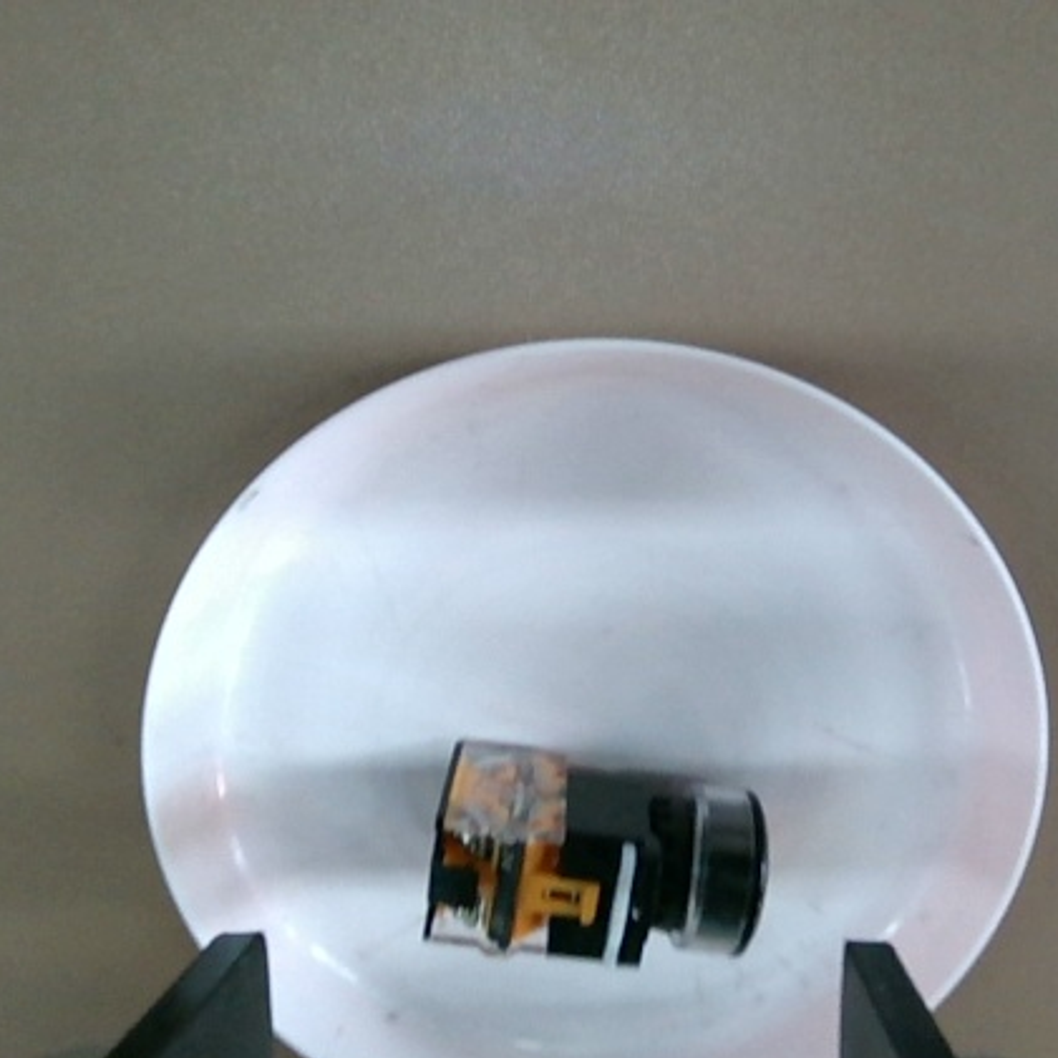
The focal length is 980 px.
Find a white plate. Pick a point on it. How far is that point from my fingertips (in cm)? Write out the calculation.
Where the fingertips would meet: at (564, 963), depth ≈ 16.4 cm
White plate: at (608, 552), depth ≈ 20.2 cm
Forward = object depth − fingertip depth = 20.2 − 16.4 = 3.8 cm
Right of the fingertips ≈ 0.7 cm
Down from the fingertips ≈ -7.1 cm
Straight-line distance = √(forward² + right² + down²) = √(3.8² + 0.7² + (-7.1)²) = 8.1 cm
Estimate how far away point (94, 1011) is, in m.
0.231
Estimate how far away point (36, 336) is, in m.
0.184
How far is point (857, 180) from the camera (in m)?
0.182
